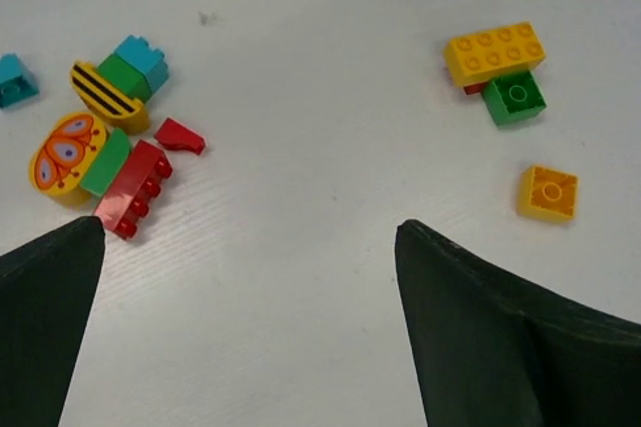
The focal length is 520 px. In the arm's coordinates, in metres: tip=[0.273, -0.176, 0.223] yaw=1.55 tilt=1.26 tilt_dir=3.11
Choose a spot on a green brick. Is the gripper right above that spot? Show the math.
Green brick: at (513, 99)
Going straight down, the gripper lands at: (247, 308)
Gap right in the image ≈ 0.191 m
Gap up in the image ≈ 0.145 m
Image right, in the arm's axes = (cos(yaw), sin(yaw)) = (cos(1.55), sin(1.55)) = (0.021, 1.000)
Image up, in the arm's axes = (-sin(yaw), cos(yaw)) = (-1.000, 0.021)
Move = gap right * image right + gap up * image up = 0.191 * (0.021, 1.000) + 0.145 * (-1.000, 0.021) = (-0.141, 0.194) m
Goal = tip + move = (0.273, -0.176) + (-0.141, 0.194) = (0.132, 0.018) m
Distance to move = sqrt((-0.141)^2 + 0.194^2) = 0.240 m
Lined up (within 0.02 m)? 0.240 >= 0.02, so no
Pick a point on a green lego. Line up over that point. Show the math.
Green lego: at (107, 165)
Going straight down, the gripper lands at: (247, 308)
Gap right in the image ≈ -0.095 m
Gap up in the image ≈ 0.088 m
Image right, in the arm's axes = (cos(yaw), sin(yaw)) = (cos(1.55), sin(1.55)) = (0.021, 1.000)
Image up, in the arm's axes = (-sin(yaw), cos(yaw)) = (-1.000, 0.021)
Move = gap right * image right + gap up * image up = -0.095 * (0.021, 1.000) + 0.088 * (-1.000, 0.021) = (-0.090, -0.093) m
Goal = tip + move = (0.273, -0.176) + (-0.090, -0.093) = (0.183, -0.269) m
Distance to move = sqrt((-0.090)^2 + (-0.093)^2) = 0.129 m
Lined up to begin with (within 0.02 m)? 0.129 >= 0.02, so no
